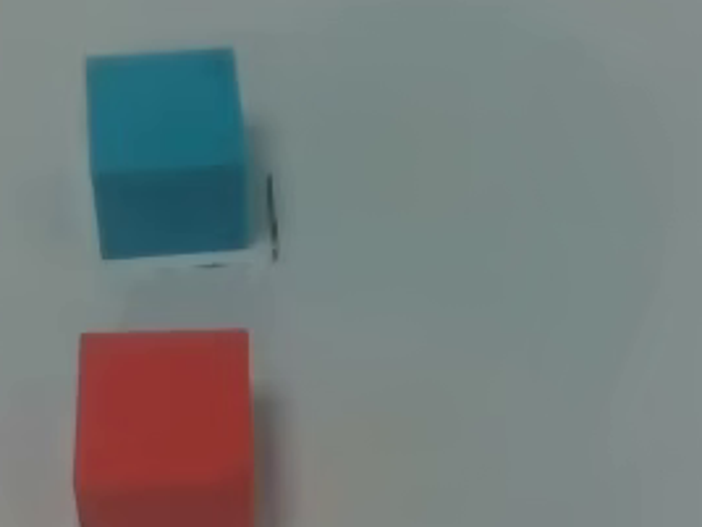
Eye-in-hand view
i need the depth for the sky-blue cube @ (x=158, y=148)
[A] 401 mm
[B] 205 mm
[C] 1532 mm
[D] 784 mm

[A] 401 mm

Can you tell if the surface at (x=331, y=40) is more than 990 mm away from the camera?
[A] Yes
[B] No

[B] No

Give me the range from the camera to the red cube @ (x=163, y=439).
[A] 163 mm
[B] 349 mm
[C] 238 mm
[D] 111 mm

[B] 349 mm

Please tell me the depth of the surface at (x=664, y=376) as seen from the camera.
[A] 1461 mm
[B] 416 mm
[C] 2737 mm
[D] 780 mm

[B] 416 mm

What's the distance from my viewpoint to the surface at (x=197, y=365)?
[A] 546 mm
[B] 359 mm

[B] 359 mm

What's the distance from my viewpoint to the surface at (x=129, y=439)?
[A] 195 mm
[B] 348 mm

[B] 348 mm

